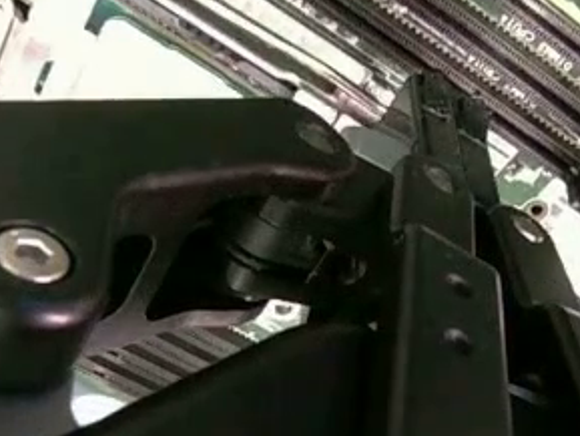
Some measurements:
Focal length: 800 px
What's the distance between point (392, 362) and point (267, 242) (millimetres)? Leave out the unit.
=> 39
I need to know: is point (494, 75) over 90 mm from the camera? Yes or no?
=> yes
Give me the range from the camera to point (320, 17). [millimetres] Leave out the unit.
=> 160
